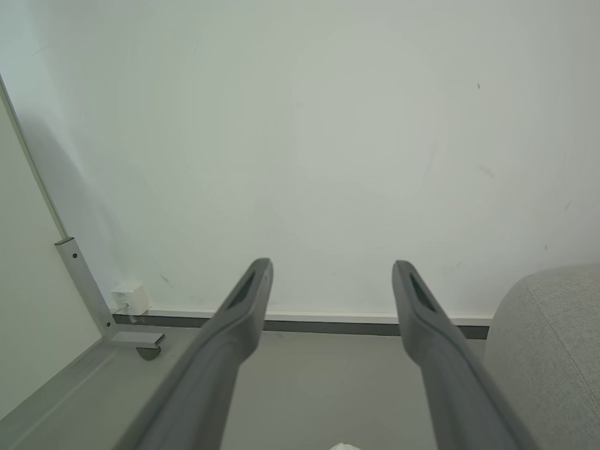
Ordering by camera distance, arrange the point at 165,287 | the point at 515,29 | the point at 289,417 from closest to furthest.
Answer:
the point at 515,29
the point at 289,417
the point at 165,287

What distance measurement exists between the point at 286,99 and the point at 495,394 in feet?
2.25

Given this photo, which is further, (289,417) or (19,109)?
(19,109)

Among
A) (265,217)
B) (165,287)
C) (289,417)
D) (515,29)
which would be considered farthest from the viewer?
(165,287)

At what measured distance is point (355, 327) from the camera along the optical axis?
2.664 ft

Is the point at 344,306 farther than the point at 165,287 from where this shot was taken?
No

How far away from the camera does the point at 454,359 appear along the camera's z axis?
0.07 m

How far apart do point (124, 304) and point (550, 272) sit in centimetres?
111.1

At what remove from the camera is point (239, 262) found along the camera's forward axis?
85.9 centimetres

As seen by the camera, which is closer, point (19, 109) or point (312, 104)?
point (312, 104)

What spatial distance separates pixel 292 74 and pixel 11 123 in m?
0.66

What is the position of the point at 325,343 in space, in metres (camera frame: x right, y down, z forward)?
(0.070, 0.328, 0.817)

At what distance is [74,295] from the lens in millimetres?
848

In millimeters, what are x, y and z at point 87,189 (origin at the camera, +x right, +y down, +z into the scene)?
(-605, -100, 938)

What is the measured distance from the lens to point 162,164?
827 mm

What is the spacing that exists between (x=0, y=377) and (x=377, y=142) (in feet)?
3.14

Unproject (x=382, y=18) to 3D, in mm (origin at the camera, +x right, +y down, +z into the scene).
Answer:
(149, -376, 561)

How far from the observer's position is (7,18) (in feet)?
2.70

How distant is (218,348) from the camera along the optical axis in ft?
0.25

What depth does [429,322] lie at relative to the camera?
0.246ft

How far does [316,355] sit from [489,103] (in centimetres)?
69.7

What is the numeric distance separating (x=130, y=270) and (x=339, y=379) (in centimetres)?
72.8

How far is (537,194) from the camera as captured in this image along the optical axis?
1.848 ft
